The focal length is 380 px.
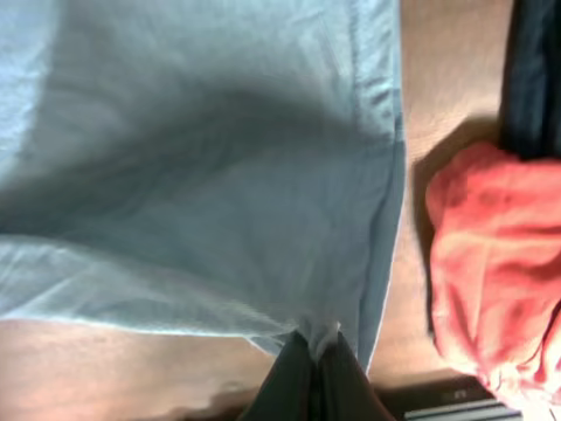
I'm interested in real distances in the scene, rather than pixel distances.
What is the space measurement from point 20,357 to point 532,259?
16.12 inches

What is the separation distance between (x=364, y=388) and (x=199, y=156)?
186mm

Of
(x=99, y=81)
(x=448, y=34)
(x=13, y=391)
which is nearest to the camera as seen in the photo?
(x=448, y=34)

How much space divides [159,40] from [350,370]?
187mm

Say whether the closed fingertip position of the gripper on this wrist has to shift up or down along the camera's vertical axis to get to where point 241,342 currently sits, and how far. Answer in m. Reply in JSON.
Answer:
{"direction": "down", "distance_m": 0.074}

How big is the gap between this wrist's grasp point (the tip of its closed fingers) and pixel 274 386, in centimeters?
3.2

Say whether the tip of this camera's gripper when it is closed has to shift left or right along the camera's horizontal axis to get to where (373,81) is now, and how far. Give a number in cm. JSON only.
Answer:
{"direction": "right", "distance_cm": 4.1}

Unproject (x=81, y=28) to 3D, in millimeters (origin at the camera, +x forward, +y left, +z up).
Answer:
(198, 99, 91)

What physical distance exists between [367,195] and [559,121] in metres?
0.11

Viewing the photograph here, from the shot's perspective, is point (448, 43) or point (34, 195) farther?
point (34, 195)

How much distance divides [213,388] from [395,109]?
294mm

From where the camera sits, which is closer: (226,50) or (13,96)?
(226,50)

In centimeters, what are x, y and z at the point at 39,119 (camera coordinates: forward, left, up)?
(22.7, 13.7, 5.2)

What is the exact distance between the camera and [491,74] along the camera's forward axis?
191 mm

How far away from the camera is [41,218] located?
26.0cm

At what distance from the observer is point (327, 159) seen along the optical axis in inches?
8.50

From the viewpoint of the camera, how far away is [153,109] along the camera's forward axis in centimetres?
21.7

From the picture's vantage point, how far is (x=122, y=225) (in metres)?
0.25

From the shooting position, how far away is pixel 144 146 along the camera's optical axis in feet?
0.75

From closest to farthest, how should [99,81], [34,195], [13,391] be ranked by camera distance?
[99,81] → [34,195] → [13,391]

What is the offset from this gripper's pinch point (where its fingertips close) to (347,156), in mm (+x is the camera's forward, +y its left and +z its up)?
(120, -30, 66)

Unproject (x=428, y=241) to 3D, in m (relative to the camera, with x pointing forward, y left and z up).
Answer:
(0.250, -0.101, -0.021)

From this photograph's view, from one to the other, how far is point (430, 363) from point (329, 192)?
0.647ft

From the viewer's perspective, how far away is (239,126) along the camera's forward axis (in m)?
0.22

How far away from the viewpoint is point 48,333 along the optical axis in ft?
1.08

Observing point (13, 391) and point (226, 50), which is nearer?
point (226, 50)

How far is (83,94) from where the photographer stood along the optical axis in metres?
0.22
